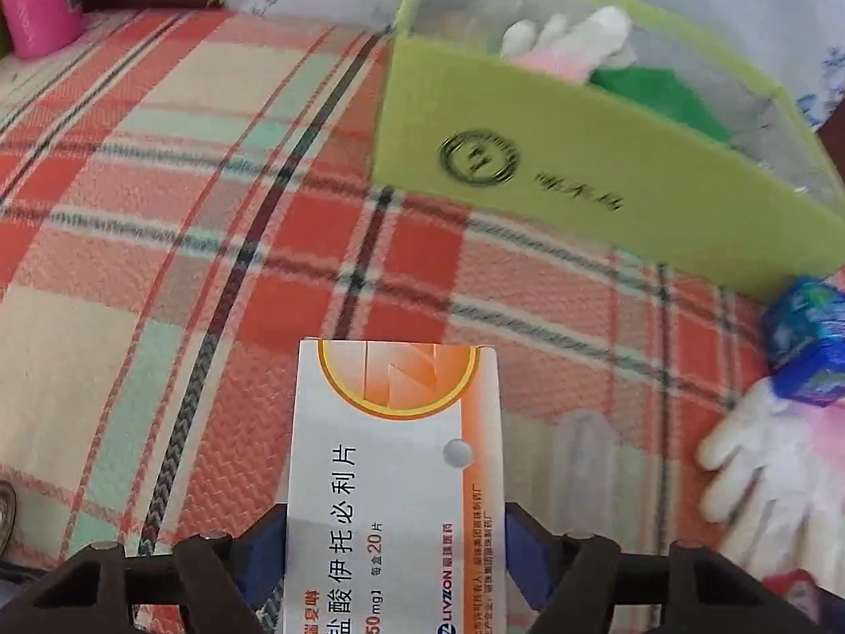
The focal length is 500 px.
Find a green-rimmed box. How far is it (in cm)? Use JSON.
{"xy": [751, 215], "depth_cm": 19.1}
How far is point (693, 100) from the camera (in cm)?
19.8
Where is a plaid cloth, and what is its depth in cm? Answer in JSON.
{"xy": [159, 202], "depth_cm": 20.8}
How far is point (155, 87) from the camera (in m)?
0.238
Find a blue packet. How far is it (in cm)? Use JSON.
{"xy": [814, 329], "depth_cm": 19.7}
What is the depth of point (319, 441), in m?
0.148
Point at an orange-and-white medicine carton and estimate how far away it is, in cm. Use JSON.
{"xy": [397, 447], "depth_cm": 14.9}
